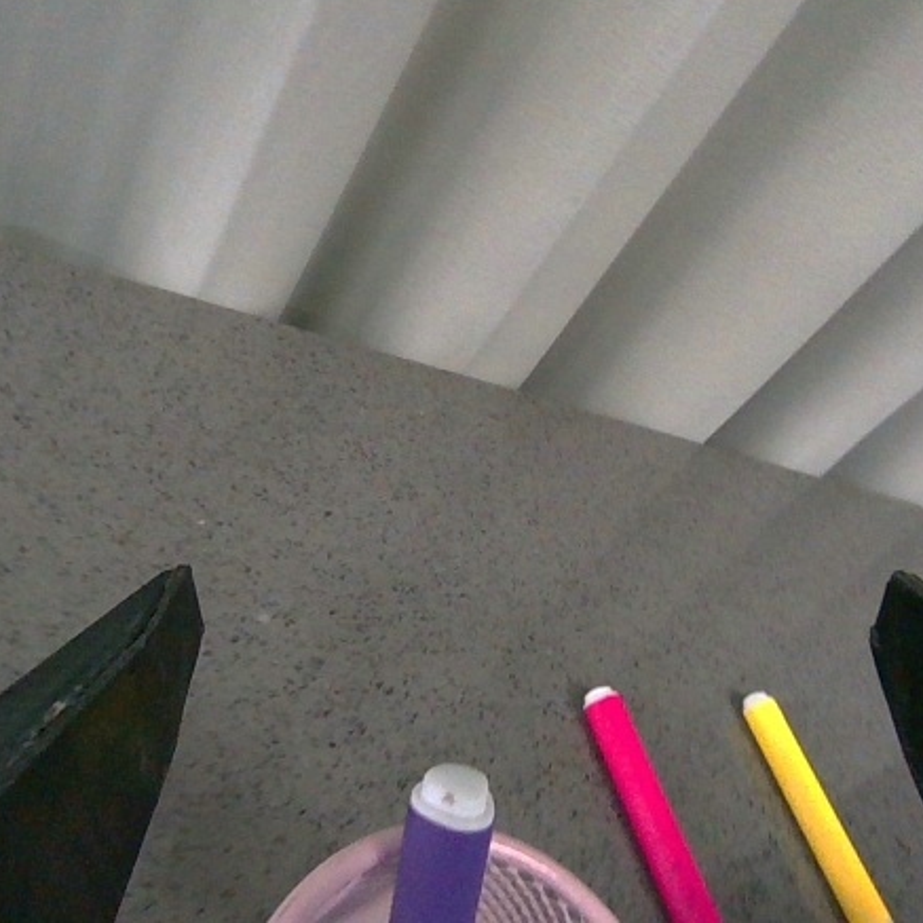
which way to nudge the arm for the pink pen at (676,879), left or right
Right, as far as I can tell.
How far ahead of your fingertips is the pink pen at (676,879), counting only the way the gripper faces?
4.1 inches more.
